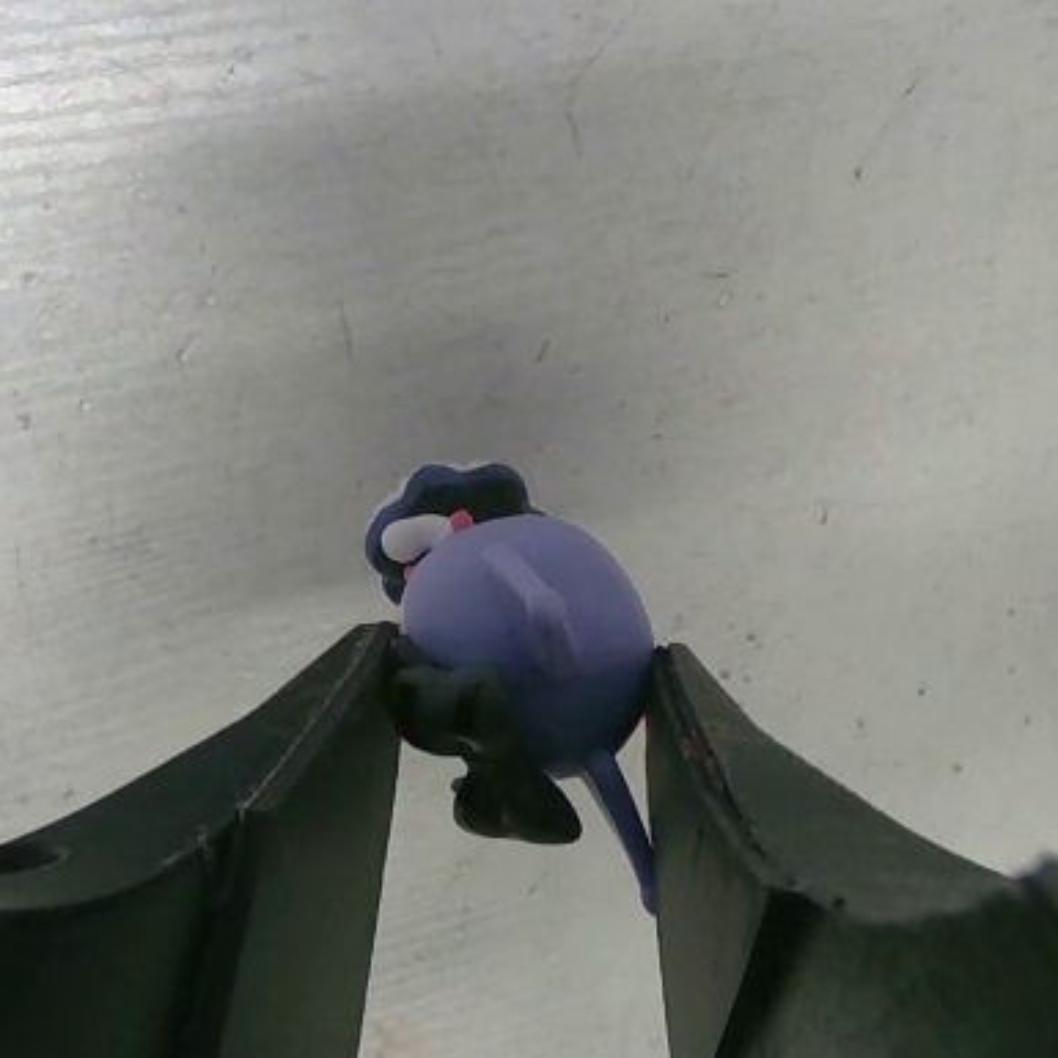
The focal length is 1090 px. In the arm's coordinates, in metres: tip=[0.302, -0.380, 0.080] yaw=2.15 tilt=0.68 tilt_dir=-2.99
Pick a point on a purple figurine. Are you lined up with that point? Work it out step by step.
Purple figurine: at (523, 614)
Where the gripper would land if lowered vertically: (521, 661)
Offset right in the image ≈ -0.004 m
Offset up in the image ≈ 0.012 m
Image right, in the arm's axes = (cos(yaw), sin(yaw)) = (cos(2.15), sin(2.15)) = (-0.547, 0.837)
Image up, in the arm's axes = (-sin(yaw), cos(yaw)) = (-0.837, -0.547)
Move = offset right × image right + offset up × image up = -0.004 × (-0.547, 0.837) + 0.012 × (-0.837, -0.547) = (-0.008, -0.010) m
Target = tip + move = (0.302, -0.380) + (-0.008, -0.010) = (0.294, -0.390) m
Length of the move = √((-0.008)² + (-0.010)²) = 0.013 m
Lined up (within 0.02 m)? 0.013 < 0.02, so yes
